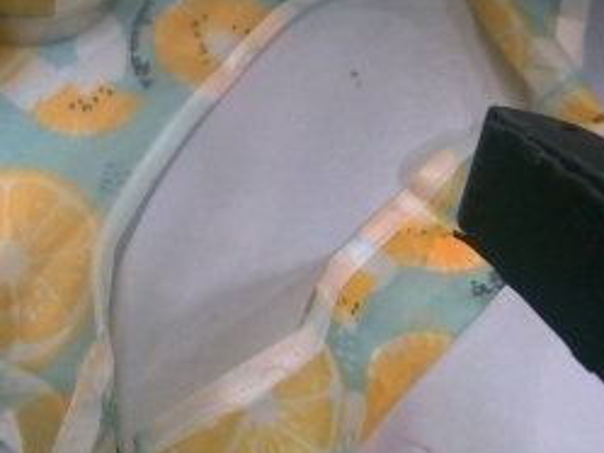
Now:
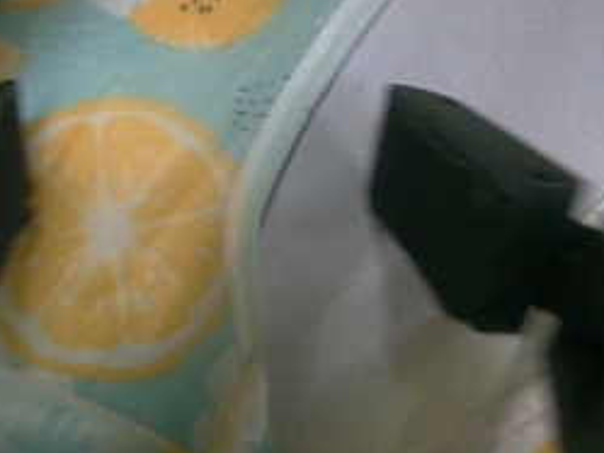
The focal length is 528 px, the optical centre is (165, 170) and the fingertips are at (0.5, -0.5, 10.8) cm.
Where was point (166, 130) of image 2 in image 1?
[54, 192]
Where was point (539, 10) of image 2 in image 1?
[313, 117]
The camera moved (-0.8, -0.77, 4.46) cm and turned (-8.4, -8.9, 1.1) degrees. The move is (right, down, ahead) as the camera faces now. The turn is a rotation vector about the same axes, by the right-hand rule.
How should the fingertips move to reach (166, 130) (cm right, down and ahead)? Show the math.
Match in image 1: (54, 192)
Lens distortion: small
Corrected for the turn = (54, 192) rotated by (8.4, 8.9, -1.1) degrees = (137, 116)
Shift in x = 137 − 166 = -29 px
Pixels from centre = 137 − 165 = -28 px
Depth = (focal length × move right − pixels from centre × move ahead) / shift = (528 × (-0.8) − (-28) × 4.46) / (-29) = (-422.4 − (-124.88)) / (-29) = -297.52 / (-29) = 10.3 cm
Right of the camera = (x − centre x) × depth / focal length = (166 − 165) × 10.3 / 528 = 0.0 cm
Down from the camera = (y − centre y) × depth / focal length = (130 − 170) × 10.3 / 528 = -0.8 cm
Offset = (right, down, depth) − fingertips = (0.0, -0.8, 10.3) − (0.5, -0.5, 10.8) = (-0.5, -0.3, -0.5) cm
Would the fingertips close on that exact spot? yes
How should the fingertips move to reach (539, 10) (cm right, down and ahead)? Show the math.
Match in image 1: (313, 117)
Lens distortion: small
Corrected for the turn = (313, 117) rotated by (8.4, 8.9, -1.1) degrees = (410, 27)
Shift in x = 410 − 539 = -129 px
Pixels from centre = 410 − 165 = 245 px
Depth = (focal length × move right − pixels from centre × move ahead) / shift = (528 × (-0.8) − 245 × 4.46) / (-129) = (-422.4 − 1092.7) / (-129) = -1515.1 / (-129) = 11.7 cm
Right of the camera = (x − centre x) × depth / focal length = (539 − 165) × 11.7 / 528 = 8.3 cm
Down from the camera = (y − centre y) × depth / focal length = (10 − 170) × 11.7 / 528 = -3.5 cm
Offset = (right, down, depth) − fingertips = (8.3, -3.5, 11.7) − (0.5, -0.5, 10.8) = (7.8, -3.0, 0.9) cm
Would the fingertips close on that exact spot? no
